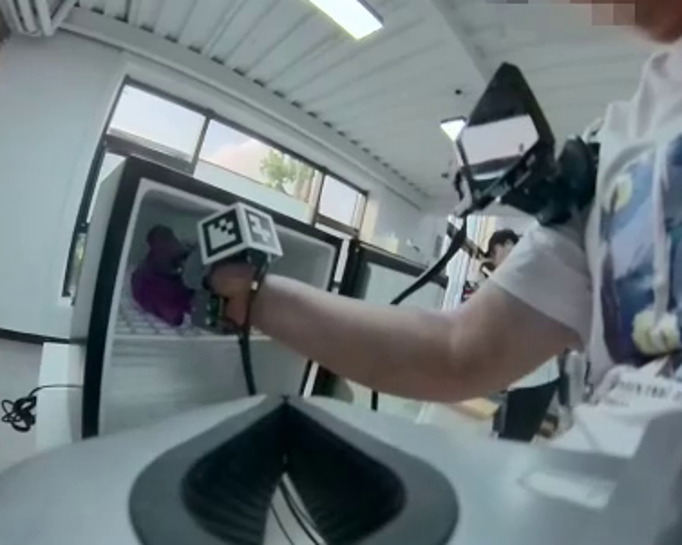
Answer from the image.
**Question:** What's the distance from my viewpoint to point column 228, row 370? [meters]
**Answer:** Roughly 0.580 meters from the viewpoint.

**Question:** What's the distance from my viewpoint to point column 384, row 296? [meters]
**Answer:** Roughly 0.551 meters from the viewpoint.

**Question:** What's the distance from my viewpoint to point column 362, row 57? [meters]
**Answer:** Roughly 1.767 meters from the viewpoint.

